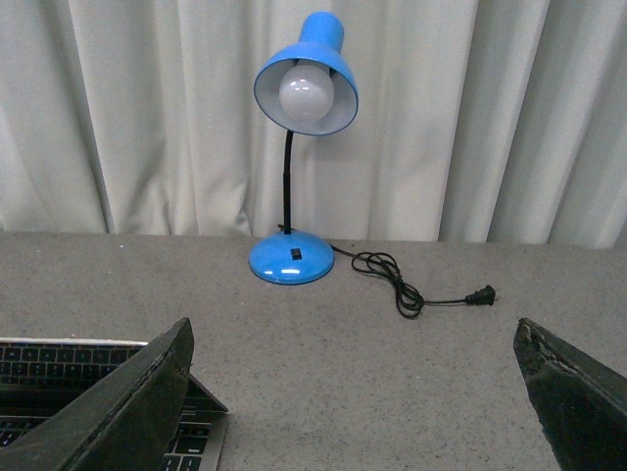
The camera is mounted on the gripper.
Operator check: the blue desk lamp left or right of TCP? left
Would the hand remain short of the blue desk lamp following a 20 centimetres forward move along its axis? yep
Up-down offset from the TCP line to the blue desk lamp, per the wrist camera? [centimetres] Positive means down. -0.3
